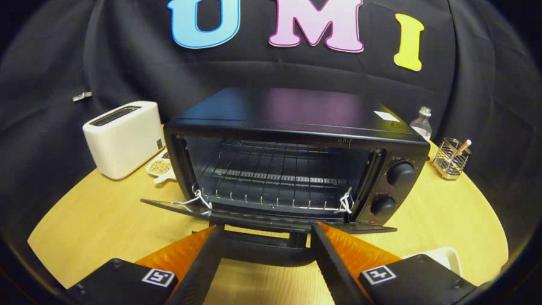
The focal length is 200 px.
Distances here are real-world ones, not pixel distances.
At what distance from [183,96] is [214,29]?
336 millimetres

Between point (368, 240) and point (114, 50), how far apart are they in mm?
1145

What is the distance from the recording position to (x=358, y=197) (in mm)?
240

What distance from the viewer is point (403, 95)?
0.681 m

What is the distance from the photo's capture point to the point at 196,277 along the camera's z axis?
7.4cm

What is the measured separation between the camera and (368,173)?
219 mm

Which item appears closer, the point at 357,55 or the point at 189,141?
the point at 189,141

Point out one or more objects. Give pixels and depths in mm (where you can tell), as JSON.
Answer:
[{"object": "handle", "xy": [266, 245]}, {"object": "white slot toaster", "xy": [123, 138], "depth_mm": 374}, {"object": "wire holder", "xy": [451, 157]}, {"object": "toaster oven", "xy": [290, 157]}, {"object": "wire rack", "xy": [275, 178]}, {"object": "wooden table", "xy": [441, 214]}]

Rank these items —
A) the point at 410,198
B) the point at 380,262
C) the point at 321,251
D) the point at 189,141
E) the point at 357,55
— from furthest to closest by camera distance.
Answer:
the point at 357,55 > the point at 410,198 > the point at 189,141 > the point at 321,251 > the point at 380,262

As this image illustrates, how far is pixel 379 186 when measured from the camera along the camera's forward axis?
0.220 metres

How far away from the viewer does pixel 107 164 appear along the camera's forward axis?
35.1 centimetres

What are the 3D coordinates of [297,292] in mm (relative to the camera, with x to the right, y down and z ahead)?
(36, 210, 194)

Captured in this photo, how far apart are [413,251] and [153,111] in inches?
26.78

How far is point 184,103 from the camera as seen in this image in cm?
73.1

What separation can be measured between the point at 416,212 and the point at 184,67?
2.943 ft

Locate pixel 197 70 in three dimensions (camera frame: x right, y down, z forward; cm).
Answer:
(-28.3, -36.6, 66.7)

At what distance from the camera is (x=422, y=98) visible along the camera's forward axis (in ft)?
2.217

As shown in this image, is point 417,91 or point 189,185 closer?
point 189,185
